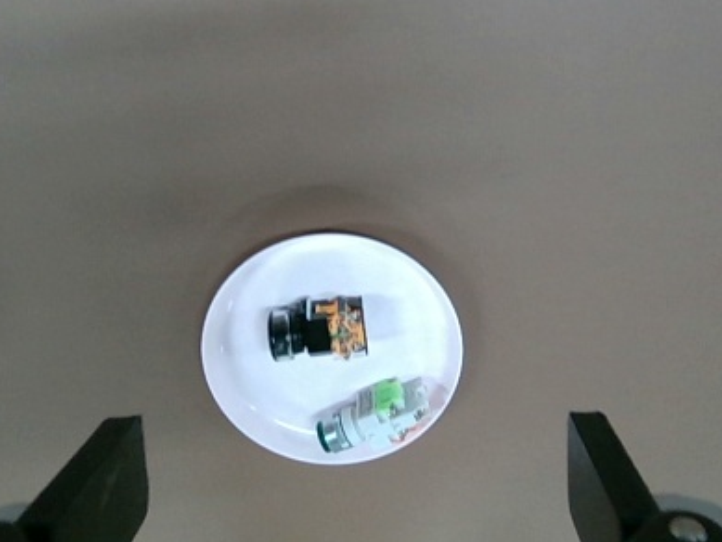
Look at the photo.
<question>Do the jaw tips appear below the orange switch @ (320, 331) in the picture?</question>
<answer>yes</answer>
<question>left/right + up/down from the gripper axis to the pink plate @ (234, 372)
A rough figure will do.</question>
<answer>left by 11 cm; down by 13 cm</answer>
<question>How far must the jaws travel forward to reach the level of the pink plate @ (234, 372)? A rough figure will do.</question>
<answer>35 cm</answer>
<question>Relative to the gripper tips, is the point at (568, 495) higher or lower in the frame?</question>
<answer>lower</answer>
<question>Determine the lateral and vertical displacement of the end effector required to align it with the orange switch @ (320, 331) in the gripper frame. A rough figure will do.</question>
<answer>left by 4 cm; down by 9 cm</answer>
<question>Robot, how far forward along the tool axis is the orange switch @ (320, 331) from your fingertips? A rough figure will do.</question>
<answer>32 cm</answer>
